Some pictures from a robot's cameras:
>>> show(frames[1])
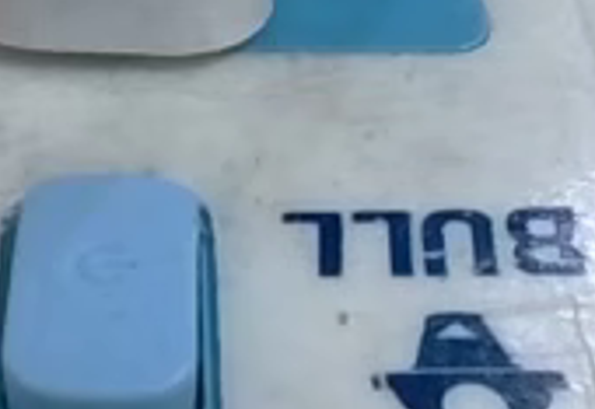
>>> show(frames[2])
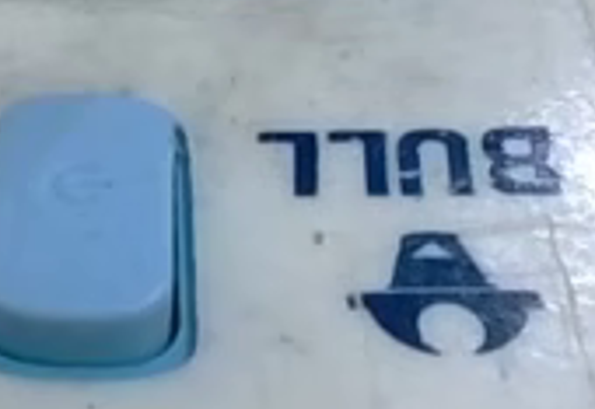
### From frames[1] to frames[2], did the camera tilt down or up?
Down.

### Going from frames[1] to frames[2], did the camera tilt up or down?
Down.

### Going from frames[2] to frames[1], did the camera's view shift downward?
No.

